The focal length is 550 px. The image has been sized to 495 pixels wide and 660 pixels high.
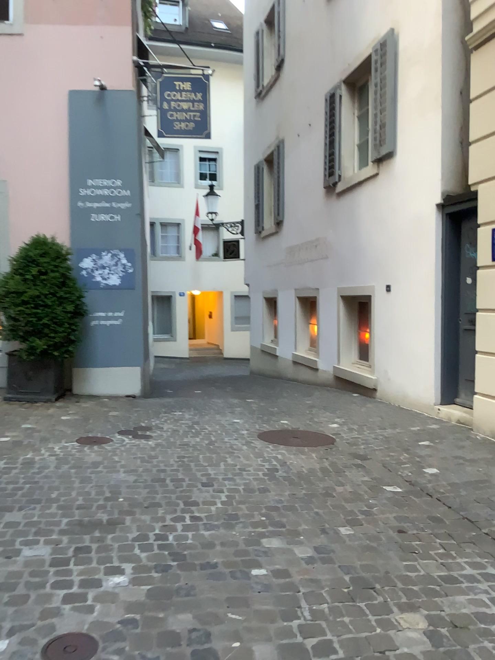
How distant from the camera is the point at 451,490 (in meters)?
3.53

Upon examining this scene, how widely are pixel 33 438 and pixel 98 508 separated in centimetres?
177

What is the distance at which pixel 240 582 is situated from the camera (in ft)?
7.58

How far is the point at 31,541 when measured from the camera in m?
2.60

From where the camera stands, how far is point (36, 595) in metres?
2.14

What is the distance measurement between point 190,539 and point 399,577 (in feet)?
3.27

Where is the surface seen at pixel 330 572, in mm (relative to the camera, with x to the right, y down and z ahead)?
(373, 1114, 2436)

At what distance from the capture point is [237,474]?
3.75m

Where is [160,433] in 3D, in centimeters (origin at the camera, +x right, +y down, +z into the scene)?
(-78, 99, 491)

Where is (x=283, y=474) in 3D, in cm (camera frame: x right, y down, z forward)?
(26, 105, 378)

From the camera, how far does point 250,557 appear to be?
2.55 m

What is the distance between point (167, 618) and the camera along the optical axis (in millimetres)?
2033

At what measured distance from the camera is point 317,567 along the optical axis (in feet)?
8.13

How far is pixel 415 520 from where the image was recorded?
9.96ft
